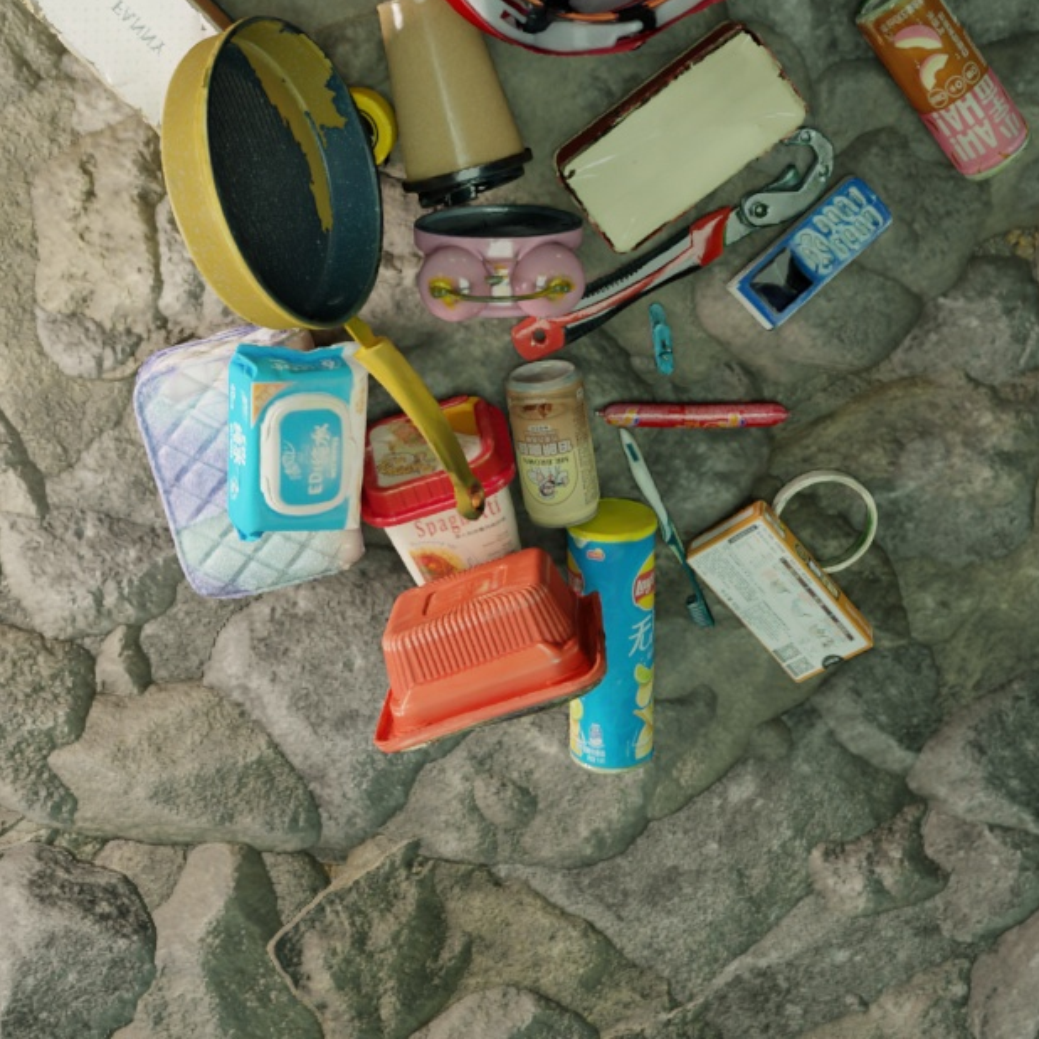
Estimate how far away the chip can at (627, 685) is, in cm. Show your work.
Opposite edges: (611, 497), (611, 771)
True size across the line of sight ≈ 21.6 cm
Size in pixels = 771 - 497 = 274 px
Focal length ≈ 1540 px
Distance from the camera = focal length * true size / size in pixels = 1540 * 21.6 / 274 = 121.4 cm
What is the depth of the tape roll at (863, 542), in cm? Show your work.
Opposite edges: (794, 477), (865, 554)
True size across the line of sight ≈ 8.3 cm
Size in pixels = sqrt((865 - 794)^2 + (554 - 477)^2) = 105 px
Distance from the camera = focal length * true size / size in pixels = 1540 * 8.3 / 105 = 121.7 cm
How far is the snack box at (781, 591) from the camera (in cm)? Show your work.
Opposite edges: (724, 520), (847, 659)
True size across the line of sight ≈ 14.7 cm
Size in pixels = sqrt((847 - 724)^2 + (659 - 520)^2) = 186 px
Distance from the camera = focal length * true size / size in pixels = 1540 * 14.7 / 186 = 121.7 cm
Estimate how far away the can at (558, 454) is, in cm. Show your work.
Opposite edges: (539, 360), (569, 527)
True size across the line of sight ≈ 12.7 cm
Size in pixels = sqrt((569 - 539)^2 + (527 - 360)^2) = 170 px
Distance from the camera = focal length * true size / size in pixels = 1540 * 12.7 / 170 = 115.0 cm
